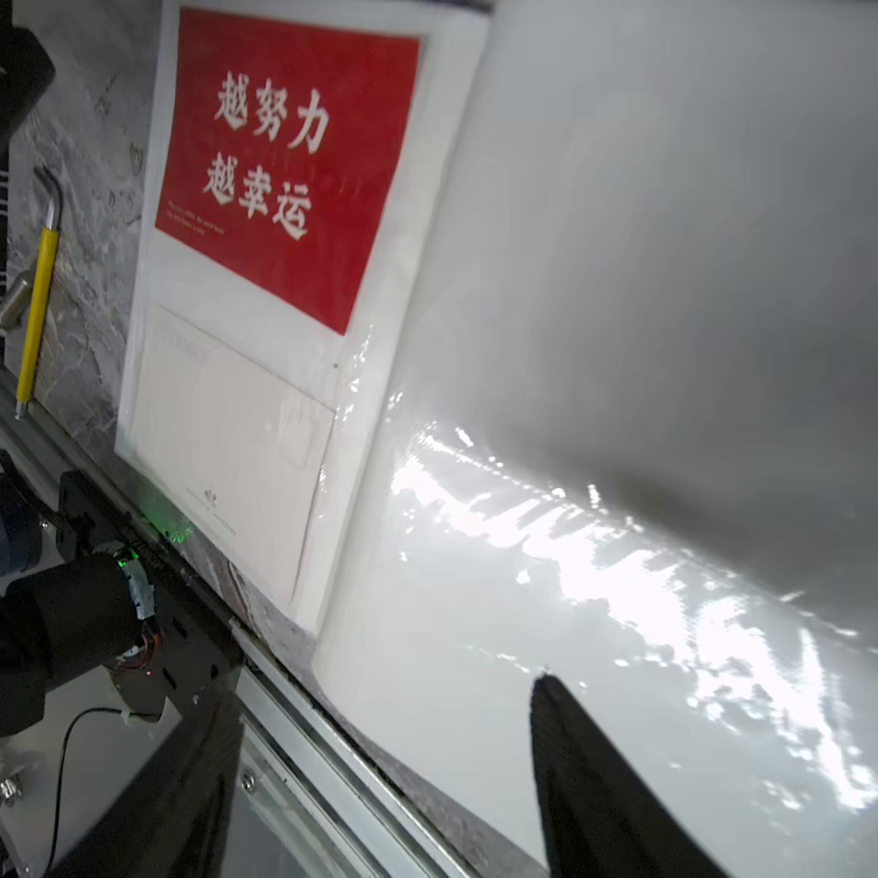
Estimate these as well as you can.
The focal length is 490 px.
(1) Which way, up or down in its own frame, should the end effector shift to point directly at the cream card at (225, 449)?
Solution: down
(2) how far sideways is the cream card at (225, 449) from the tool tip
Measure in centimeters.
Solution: left by 8.3
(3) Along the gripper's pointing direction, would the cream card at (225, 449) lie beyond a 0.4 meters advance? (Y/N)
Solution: N
